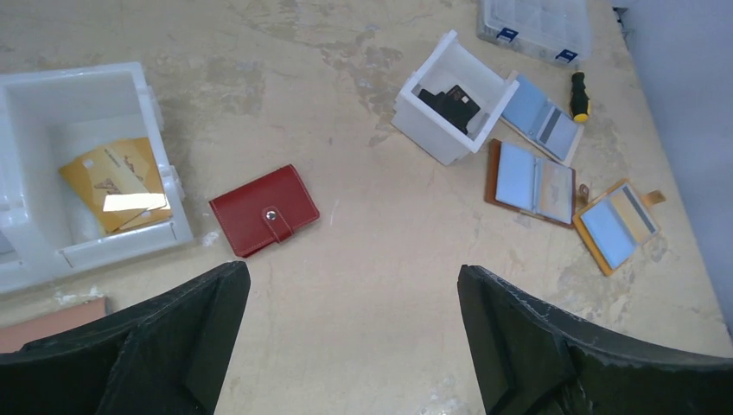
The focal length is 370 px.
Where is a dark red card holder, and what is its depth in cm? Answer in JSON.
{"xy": [265, 209], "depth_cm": 41.9}
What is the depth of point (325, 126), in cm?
49.8
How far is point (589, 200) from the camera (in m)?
0.595
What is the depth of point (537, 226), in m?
0.552
